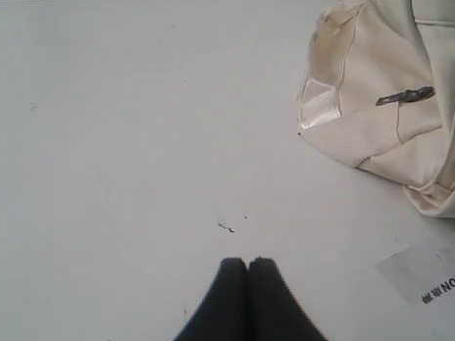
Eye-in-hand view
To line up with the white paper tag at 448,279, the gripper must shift right.
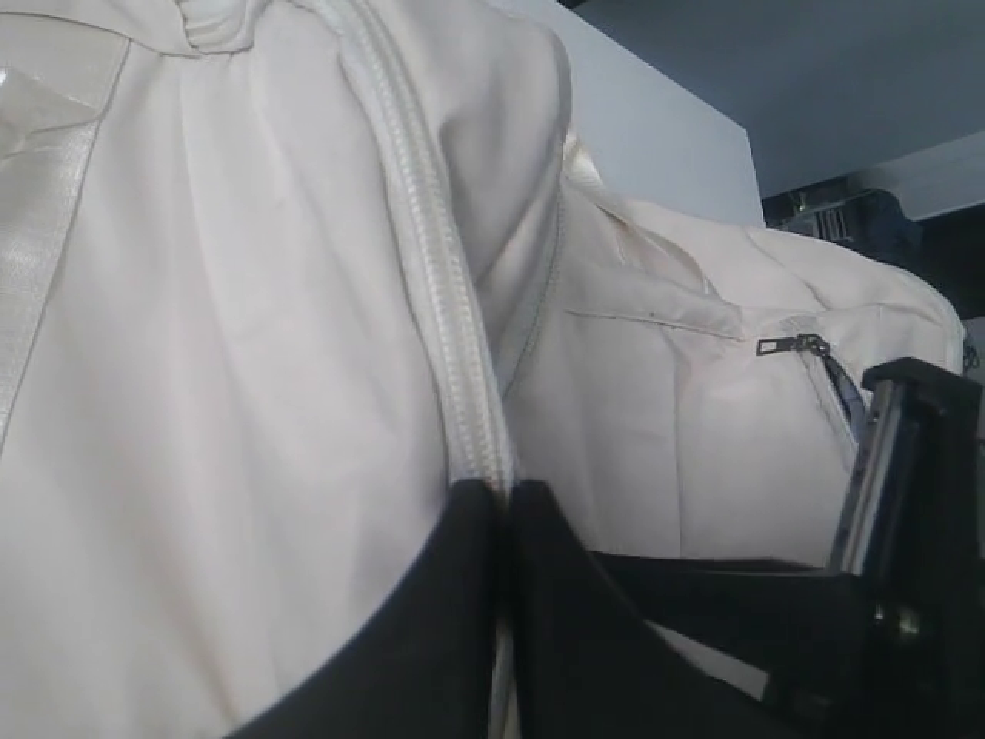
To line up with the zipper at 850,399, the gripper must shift right.
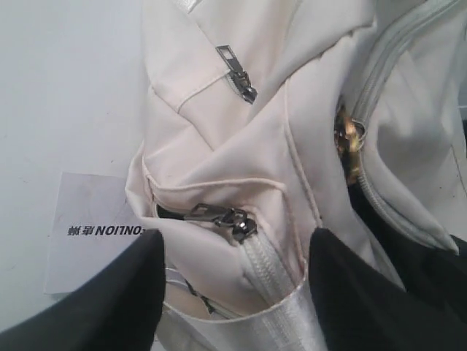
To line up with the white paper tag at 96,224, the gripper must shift left.
